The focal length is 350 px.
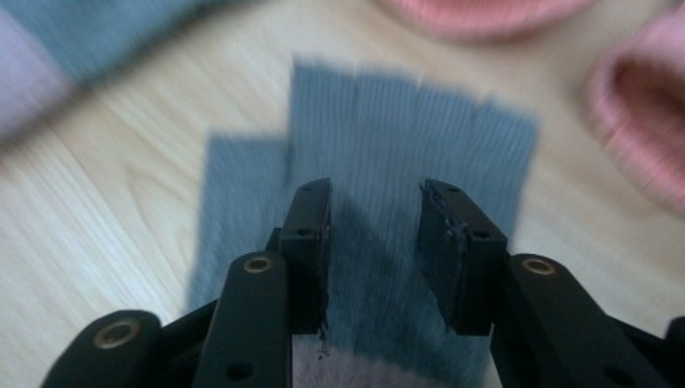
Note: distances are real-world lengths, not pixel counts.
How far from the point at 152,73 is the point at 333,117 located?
0.082 meters

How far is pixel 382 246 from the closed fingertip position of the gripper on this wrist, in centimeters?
1.7

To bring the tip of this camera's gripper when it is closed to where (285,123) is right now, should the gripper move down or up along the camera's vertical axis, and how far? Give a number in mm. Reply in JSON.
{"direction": "up", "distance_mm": 34}

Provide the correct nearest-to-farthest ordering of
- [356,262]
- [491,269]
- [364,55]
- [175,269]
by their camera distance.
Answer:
[491,269]
[356,262]
[175,269]
[364,55]

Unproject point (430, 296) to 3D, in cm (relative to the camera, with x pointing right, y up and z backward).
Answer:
(2.4, -2.8, -9.4)

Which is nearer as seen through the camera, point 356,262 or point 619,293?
point 356,262

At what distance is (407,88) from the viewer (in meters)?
0.127

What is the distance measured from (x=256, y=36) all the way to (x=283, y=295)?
132 mm

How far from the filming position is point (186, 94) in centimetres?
14.2

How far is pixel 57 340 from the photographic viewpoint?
108mm

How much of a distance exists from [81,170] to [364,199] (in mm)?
106

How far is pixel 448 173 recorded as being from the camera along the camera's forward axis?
110 millimetres

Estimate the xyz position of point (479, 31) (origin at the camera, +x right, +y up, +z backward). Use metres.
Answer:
(0.056, 0.066, -0.143)

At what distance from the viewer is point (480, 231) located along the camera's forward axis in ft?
0.234

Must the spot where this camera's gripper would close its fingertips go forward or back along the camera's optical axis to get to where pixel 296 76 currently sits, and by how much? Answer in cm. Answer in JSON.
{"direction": "forward", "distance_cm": 3.4}

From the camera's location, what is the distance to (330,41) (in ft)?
0.506

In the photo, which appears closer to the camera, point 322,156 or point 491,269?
point 491,269

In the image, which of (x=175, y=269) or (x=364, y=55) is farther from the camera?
(x=364, y=55)

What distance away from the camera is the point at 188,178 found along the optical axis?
0.423 feet

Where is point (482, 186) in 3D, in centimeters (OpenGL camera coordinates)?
(4.4, 0.2, -10.9)

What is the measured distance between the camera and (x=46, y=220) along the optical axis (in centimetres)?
12.1

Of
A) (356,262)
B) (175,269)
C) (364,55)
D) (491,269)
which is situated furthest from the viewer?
(364,55)

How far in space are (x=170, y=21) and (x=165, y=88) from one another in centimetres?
2.7

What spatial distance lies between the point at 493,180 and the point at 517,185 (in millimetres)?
18

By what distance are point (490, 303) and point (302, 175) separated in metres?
0.063

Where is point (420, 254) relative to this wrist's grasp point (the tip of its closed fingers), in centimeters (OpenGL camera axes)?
(1.3, -1.0, 1.7)

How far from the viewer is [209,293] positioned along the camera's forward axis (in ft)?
0.368
